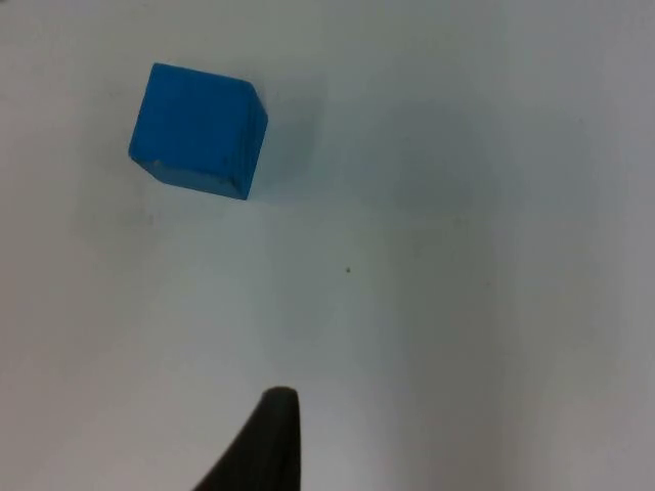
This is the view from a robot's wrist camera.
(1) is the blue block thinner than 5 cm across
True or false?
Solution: false
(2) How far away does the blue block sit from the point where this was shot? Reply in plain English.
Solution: The estimated depth of the blue block from the camera is 30.0 cm.
